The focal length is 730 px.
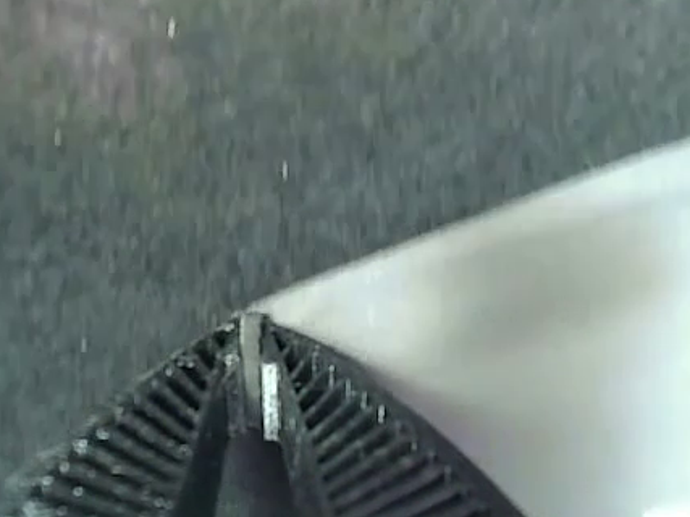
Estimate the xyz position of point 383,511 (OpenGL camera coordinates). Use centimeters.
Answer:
(0.5, -3.0, -8.8)

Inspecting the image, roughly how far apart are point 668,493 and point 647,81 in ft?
0.238

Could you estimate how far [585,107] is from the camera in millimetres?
121

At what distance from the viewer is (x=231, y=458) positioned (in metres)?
0.131

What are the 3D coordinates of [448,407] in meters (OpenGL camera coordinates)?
(0.018, -0.026, -0.132)

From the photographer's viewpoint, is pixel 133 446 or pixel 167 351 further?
pixel 167 351

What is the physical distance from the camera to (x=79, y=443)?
9.7cm

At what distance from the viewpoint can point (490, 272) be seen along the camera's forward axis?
12.7 cm

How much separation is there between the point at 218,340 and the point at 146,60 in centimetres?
4.8

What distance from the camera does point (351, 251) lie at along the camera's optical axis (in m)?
0.127

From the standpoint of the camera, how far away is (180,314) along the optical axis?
0.438 feet

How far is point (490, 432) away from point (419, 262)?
0.109 feet

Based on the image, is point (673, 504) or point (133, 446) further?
point (673, 504)

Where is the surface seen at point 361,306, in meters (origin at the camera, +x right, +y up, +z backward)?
(0.003, -0.008, -0.129)

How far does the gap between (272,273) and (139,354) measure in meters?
0.030

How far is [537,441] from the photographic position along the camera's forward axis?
132mm

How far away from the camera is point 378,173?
12.5 centimetres

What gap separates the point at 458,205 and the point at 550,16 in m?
0.033

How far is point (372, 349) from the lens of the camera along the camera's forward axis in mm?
131
